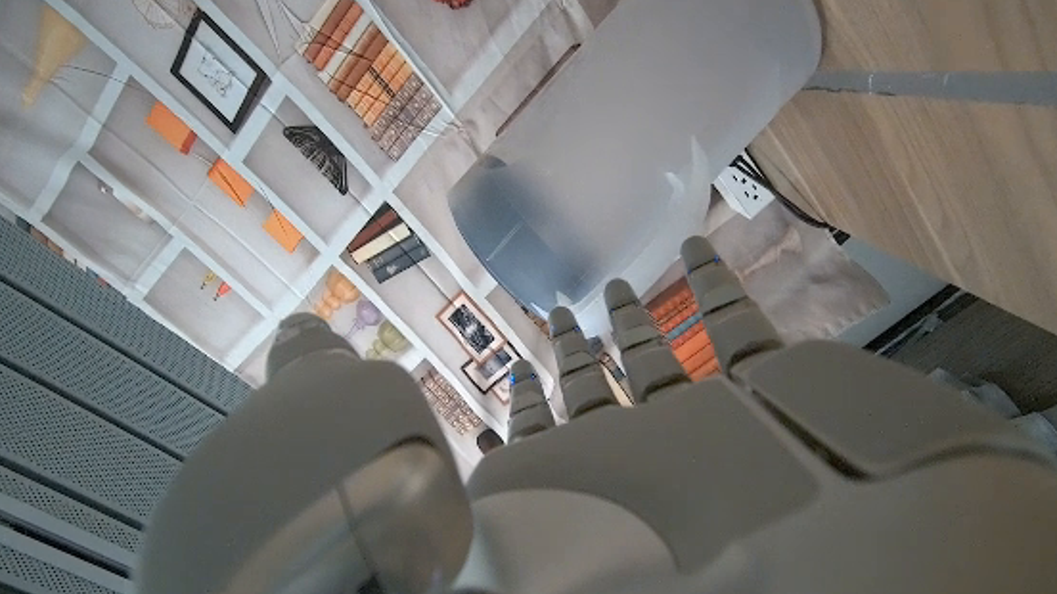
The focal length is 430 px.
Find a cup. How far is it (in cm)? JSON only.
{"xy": [659, 121], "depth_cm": 28.2}
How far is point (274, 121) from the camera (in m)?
0.61
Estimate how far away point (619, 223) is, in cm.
29.4
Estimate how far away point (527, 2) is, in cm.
55.4
